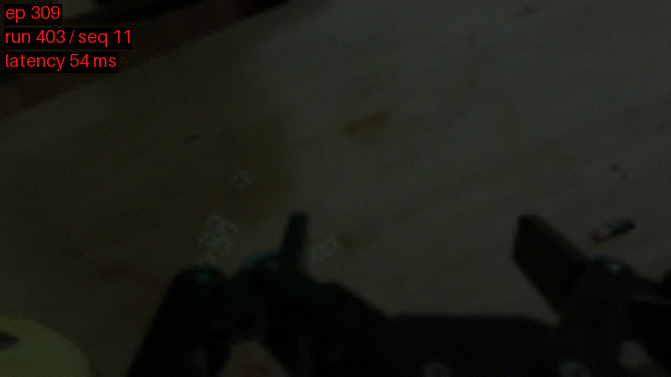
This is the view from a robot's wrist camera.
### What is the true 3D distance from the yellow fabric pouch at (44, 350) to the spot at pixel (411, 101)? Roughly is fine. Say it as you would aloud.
Fifty-three centimetres.

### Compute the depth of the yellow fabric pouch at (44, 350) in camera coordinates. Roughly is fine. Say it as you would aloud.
Forty-six centimetres.

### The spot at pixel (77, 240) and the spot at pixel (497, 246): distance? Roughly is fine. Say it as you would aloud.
Fifty-three centimetres.

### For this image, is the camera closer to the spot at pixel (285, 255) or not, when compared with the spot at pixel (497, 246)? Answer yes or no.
Yes.

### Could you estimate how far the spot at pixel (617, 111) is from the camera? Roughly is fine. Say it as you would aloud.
Forty-nine centimetres.

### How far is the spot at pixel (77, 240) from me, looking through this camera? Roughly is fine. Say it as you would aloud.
Forty-eight centimetres.

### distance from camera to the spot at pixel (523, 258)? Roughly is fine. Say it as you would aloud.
Fifteen centimetres.

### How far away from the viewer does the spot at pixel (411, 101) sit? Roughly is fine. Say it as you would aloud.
Forty-eight centimetres.

